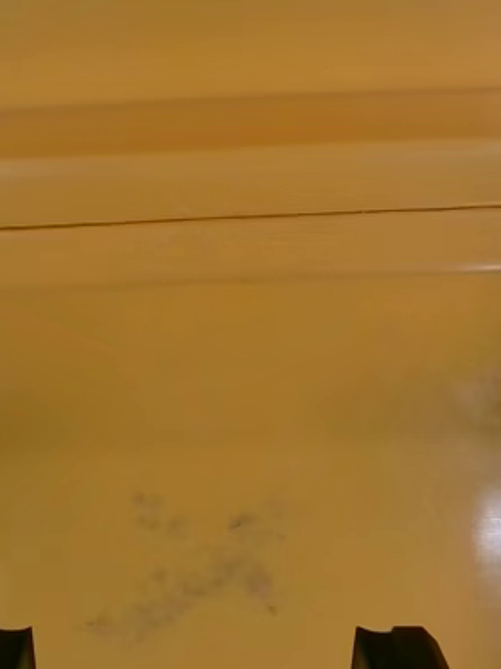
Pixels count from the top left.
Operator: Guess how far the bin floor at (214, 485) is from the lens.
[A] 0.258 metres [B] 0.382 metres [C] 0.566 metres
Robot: [A] 0.258 metres
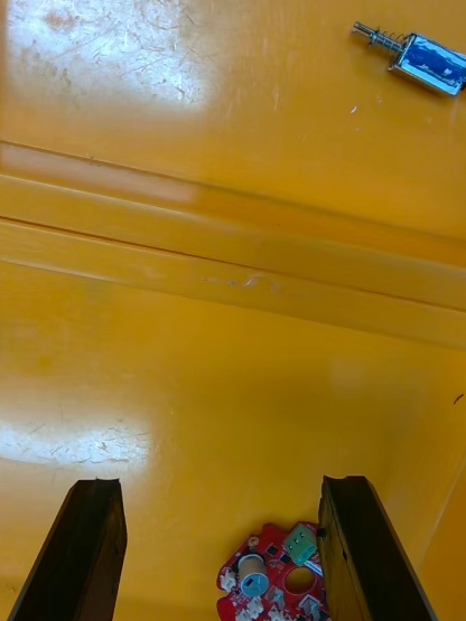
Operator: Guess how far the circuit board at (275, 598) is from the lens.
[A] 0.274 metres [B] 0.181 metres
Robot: [A] 0.274 metres
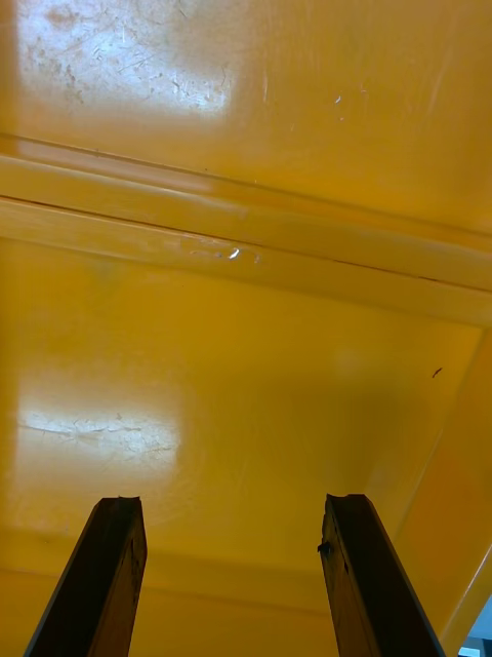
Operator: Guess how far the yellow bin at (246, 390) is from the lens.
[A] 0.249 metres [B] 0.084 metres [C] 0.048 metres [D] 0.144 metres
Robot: [A] 0.249 metres
